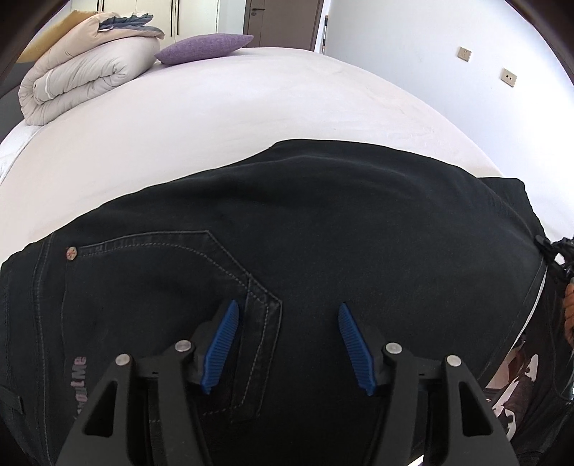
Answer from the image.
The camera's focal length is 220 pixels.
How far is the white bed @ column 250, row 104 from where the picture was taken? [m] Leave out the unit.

0.291

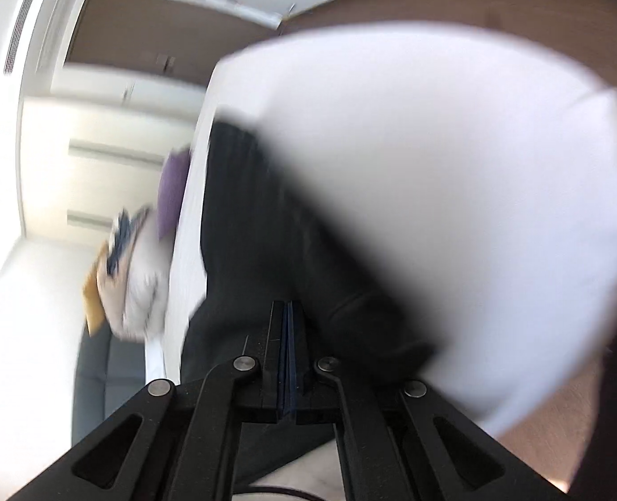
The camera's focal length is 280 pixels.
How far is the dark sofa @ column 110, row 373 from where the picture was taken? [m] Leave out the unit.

1.422

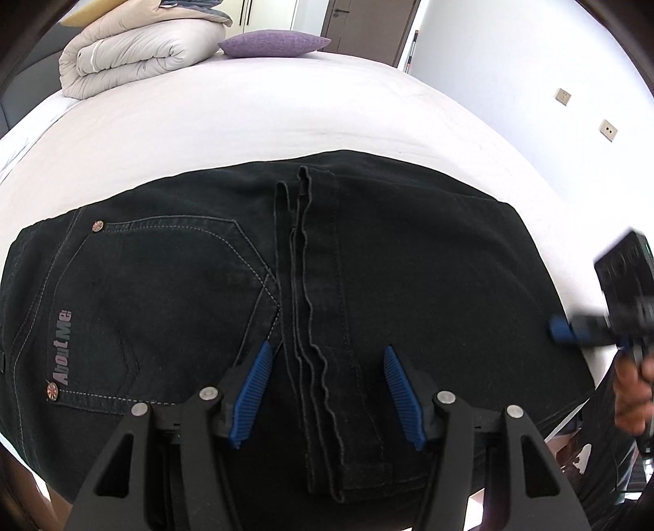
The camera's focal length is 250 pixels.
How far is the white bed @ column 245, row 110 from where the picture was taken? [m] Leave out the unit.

0.285

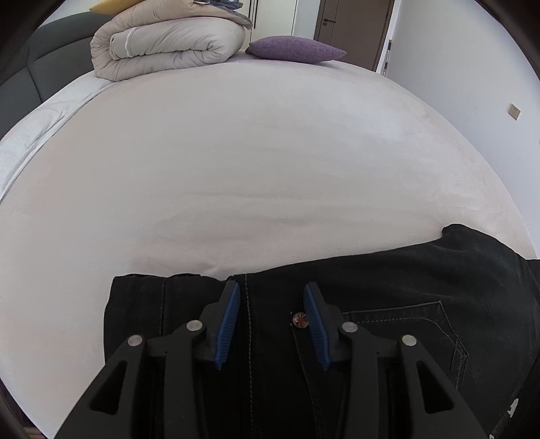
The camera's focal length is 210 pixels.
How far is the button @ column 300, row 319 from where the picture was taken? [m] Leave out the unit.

0.107

